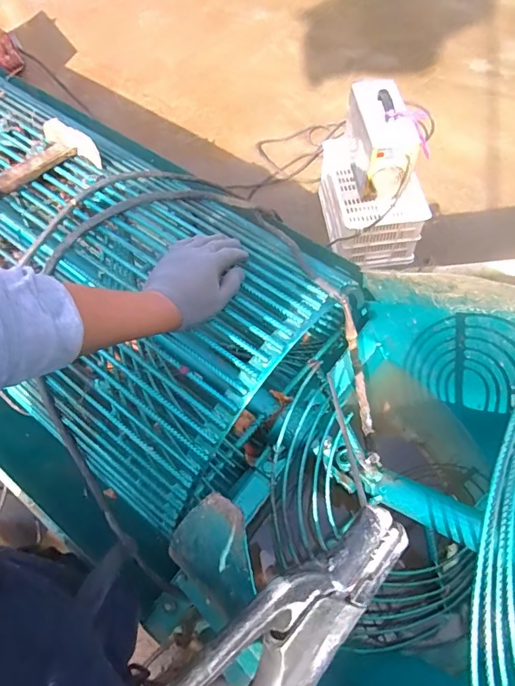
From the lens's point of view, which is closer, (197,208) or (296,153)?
(197,208)

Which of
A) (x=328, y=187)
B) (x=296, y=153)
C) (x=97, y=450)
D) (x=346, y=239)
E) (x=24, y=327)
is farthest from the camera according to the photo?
(x=296, y=153)

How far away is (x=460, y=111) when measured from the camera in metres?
2.342

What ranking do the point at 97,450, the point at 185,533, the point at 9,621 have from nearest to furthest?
the point at 9,621, the point at 185,533, the point at 97,450

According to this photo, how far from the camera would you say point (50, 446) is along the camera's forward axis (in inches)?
39.20

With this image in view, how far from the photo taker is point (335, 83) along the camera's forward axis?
2373 mm

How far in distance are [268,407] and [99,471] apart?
0.920 feet

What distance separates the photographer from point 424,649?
2.173ft

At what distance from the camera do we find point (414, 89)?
7.953 feet

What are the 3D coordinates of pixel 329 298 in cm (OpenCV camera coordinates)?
(9.8, -6.1, 60.7)

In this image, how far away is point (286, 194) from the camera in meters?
2.019

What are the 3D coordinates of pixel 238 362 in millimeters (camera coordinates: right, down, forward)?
(-23, 24, 541)

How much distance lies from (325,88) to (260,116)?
428 mm

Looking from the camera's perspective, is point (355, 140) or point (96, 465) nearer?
point (96, 465)

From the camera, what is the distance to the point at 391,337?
862 mm

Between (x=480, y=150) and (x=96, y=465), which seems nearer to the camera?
(x=96, y=465)

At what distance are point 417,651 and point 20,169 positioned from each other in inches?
37.01

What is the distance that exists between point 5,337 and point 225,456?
44.7cm

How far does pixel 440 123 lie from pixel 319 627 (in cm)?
259.8

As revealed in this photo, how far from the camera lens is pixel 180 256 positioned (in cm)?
56.4

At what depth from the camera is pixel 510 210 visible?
196.7 centimetres

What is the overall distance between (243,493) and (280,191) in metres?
1.608

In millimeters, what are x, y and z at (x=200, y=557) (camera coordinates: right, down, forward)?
(-66, 249, 517)
